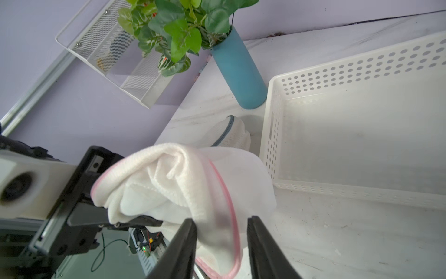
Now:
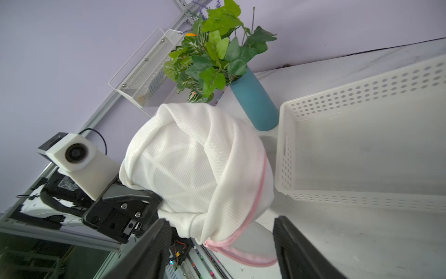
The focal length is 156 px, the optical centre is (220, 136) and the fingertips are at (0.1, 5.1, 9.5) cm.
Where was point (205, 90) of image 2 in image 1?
[174, 51]
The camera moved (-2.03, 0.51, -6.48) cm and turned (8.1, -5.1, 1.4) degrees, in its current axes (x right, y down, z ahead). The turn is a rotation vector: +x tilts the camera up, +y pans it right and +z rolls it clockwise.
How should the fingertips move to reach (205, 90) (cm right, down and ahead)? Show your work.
Same point in image 1: (174, 51)
Lens distortion: small
Without the rotation = (174, 51) rotated by (-8.1, 5.1, -1.4) degrees = (189, 80)
Disparity in x = 189 - 205 = -16 px
Pixels from centre = 189 - 220 = -31 px
Depth = (focal length × move right - pixels from centre × move ahead) / disparity = (156 × (-2.03) - (-31) × (-6.48)) / (-16) = (-316.68 - 200.88) / (-16) = -517.56 / (-16) = 32.3 cm
Right of the camera ≈ -3.0 cm
Down from the camera ≈ -8.9 cm
From the fingertips = (right, down, depth) - fingertips = (-3.0, -8.9, 32.3) - (0.1, 5.1, 9.5) = (-3.1, -14.0, 22.8) cm
Between the fingers? no
